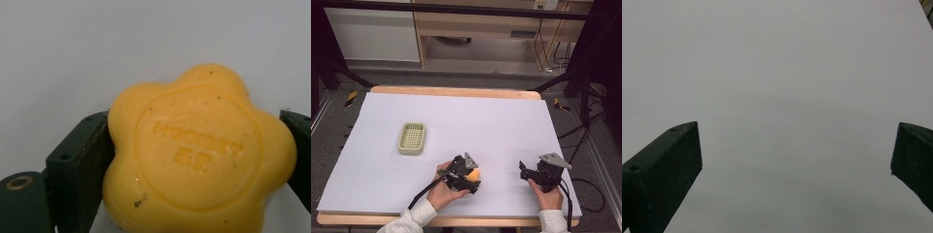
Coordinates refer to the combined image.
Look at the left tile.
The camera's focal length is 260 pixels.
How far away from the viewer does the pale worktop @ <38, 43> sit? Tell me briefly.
About 13.7 cm from the camera.
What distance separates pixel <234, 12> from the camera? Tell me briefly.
The camera is 13.7 cm from pixel <234, 12>.
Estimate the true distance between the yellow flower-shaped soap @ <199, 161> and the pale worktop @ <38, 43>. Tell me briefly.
It's about 11.3 cm.
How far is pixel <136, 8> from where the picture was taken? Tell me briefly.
Depth: 14.2 cm.
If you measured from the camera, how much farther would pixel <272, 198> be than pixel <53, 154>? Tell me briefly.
Around 3.3 cm, I think.
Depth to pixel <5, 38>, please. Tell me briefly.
14.0 cm or so.
